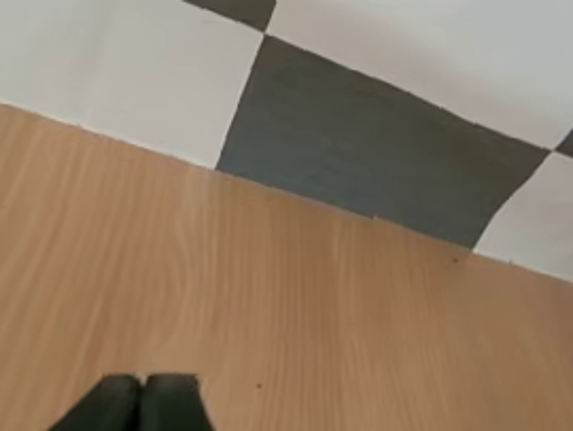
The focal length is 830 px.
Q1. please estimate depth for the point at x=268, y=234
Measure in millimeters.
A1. It's roughly 419 millimeters from the lens.

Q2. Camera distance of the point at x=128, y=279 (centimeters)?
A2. Roughly 35.2 centimeters.

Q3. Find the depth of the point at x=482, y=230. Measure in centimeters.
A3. It's about 47.2 centimeters away.

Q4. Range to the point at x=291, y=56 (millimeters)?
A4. Roughly 411 millimeters.

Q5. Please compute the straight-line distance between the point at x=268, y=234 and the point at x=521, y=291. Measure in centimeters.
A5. They're about 14.9 centimeters apart.

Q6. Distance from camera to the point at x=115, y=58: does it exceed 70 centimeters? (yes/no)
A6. No.

